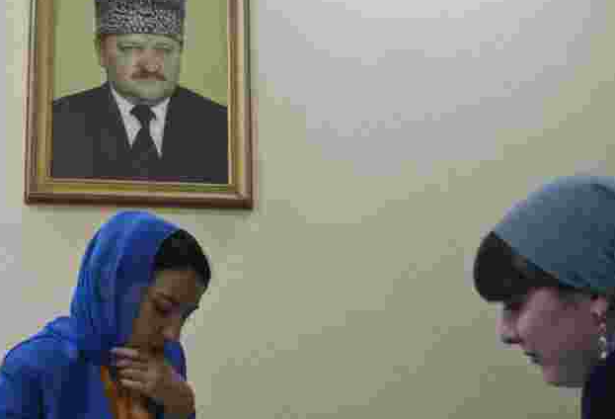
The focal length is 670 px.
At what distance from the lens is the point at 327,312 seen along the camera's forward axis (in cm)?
192

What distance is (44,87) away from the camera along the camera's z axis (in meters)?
1.85

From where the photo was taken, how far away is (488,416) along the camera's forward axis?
1957 mm

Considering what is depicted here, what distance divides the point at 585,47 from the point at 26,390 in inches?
80.6

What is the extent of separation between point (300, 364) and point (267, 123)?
713 millimetres

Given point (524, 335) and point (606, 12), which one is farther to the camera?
point (606, 12)

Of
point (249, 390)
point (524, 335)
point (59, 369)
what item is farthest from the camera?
point (249, 390)

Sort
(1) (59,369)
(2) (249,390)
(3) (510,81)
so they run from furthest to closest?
1. (3) (510,81)
2. (2) (249,390)
3. (1) (59,369)

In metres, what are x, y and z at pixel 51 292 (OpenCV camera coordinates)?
(-0.68, 0.22, 1.77)

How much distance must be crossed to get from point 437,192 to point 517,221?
123 centimetres

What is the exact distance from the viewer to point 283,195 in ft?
6.44

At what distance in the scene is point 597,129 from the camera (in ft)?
7.34

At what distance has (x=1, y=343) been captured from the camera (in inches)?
67.6

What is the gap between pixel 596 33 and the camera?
7.58ft

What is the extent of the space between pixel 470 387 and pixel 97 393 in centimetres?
125

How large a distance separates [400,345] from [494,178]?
24.2 inches

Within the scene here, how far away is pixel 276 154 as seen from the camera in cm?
198

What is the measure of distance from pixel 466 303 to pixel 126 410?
47.6 inches

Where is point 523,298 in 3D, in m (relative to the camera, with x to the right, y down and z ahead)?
(0.28, 0.11, 0.84)

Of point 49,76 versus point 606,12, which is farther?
point 606,12

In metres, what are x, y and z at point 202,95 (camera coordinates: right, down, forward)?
(-0.31, -0.33, 1.97)

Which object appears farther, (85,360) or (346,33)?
(346,33)

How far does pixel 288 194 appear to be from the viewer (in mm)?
1967
